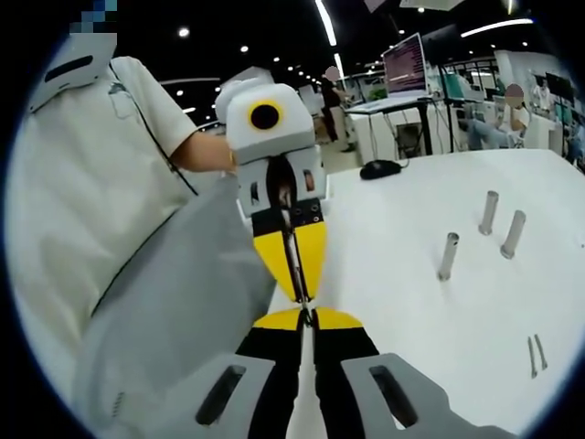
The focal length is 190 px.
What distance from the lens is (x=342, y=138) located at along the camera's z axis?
345.1 centimetres

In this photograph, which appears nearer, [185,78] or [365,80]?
[185,78]

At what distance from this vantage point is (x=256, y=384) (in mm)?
41

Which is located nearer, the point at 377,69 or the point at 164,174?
the point at 164,174

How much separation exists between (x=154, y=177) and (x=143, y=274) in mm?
140

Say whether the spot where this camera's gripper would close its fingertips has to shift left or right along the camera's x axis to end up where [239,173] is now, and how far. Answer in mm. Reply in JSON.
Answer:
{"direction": "left", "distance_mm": 60}

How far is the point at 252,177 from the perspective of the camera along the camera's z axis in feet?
0.525

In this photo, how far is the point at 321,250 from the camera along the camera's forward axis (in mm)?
116

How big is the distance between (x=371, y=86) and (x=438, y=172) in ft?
17.072

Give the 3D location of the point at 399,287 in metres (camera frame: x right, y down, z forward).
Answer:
(0.114, 0.075, 0.197)

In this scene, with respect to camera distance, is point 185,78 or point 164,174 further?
point 185,78

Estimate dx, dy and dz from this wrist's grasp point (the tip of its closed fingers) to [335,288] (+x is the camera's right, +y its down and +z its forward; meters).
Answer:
(0.038, 0.020, 0.105)

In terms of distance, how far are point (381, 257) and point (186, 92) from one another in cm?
543.2

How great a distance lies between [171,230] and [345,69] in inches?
230.56

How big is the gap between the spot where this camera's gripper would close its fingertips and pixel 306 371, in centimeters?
8.8

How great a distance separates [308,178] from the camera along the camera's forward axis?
14.9 centimetres

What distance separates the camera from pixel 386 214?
318mm

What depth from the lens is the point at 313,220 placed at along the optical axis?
0.126m

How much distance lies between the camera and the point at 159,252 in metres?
0.195

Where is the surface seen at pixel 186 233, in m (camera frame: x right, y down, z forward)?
(-0.157, 0.014, 0.230)

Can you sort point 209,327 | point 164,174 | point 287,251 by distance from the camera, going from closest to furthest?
point 287,251
point 209,327
point 164,174

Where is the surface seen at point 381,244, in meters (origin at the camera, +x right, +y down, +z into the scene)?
(0.116, 0.031, 0.264)

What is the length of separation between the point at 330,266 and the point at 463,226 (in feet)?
0.731

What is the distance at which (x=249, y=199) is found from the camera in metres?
0.147

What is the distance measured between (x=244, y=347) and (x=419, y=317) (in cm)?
17.9

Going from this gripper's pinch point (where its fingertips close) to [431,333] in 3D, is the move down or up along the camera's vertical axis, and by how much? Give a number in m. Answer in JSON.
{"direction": "down", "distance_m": 0.046}

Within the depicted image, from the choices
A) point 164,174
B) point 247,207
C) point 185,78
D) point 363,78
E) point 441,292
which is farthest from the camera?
point 363,78
